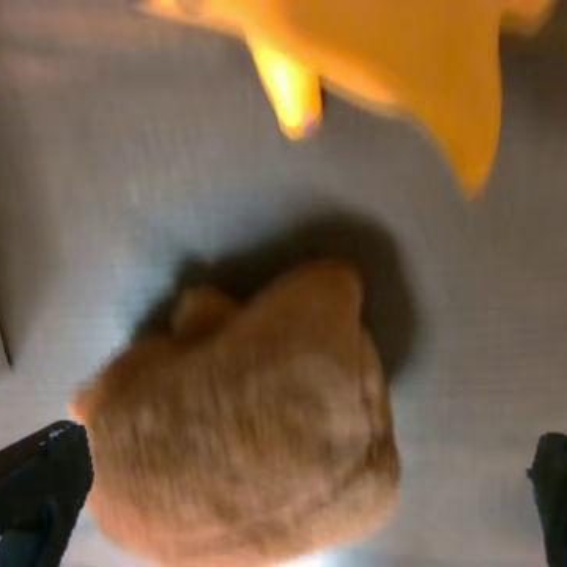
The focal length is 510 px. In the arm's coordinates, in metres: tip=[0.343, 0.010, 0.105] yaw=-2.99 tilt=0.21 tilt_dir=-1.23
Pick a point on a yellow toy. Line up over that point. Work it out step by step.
Yellow toy: at (400, 54)
Spot straight below the gripper: (315, 357)
Offset right in the image ≈ 0.021 m
Offset up in the image ≈ 0.083 m
Image right, in the arm's axes = (cos(yaw), sin(yaw)) = (cos(-2.99), sin(-2.99)) = (-0.989, -0.151)
Image up, in the arm's axes = (-sin(yaw), cos(yaw)) = (0.151, -0.989)
Move = offset right × image right + offset up × image up = 0.021 × (-0.989, -0.151) + 0.083 × (0.151, -0.989) = (-0.008, -0.085) m
Goal = tip + move = (0.343, 0.010) + (-0.008, -0.085) = (0.335, -0.075) m
Length of the move = √((-0.008)² + (-0.085)²) = 0.085 m
Lined up before moving (within 0.02 m)? 0.085 ≥ 0.02, so no
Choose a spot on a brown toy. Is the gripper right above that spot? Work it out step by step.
Brown toy: at (233, 415)
Spot straight below the gripper: (315, 357)
Offset right in the image ≈ -0.022 m
Offset up in the image ≈ -0.014 m
Image right, in the arm's axes = (cos(yaw), sin(yaw)) = (cos(-2.99), sin(-2.99)) = (-0.989, -0.151)
Image up, in the arm's axes = (-sin(yaw), cos(yaw)) = (0.151, -0.989)
Move = offset right × image right + offset up × image up = -0.022 × (-0.989, -0.151) + (-0.014) × (0.151, -0.989) = (0.020, 0.017) m
Goal = tip + move = (0.343, 0.010) + (0.020, 0.017) = (0.363, 0.027) m
Length of the move = √(0.020² + 0.017²) = 0.026 m
Lined up (within 0.02 m)? 0.026 ≥ 0.02, so no
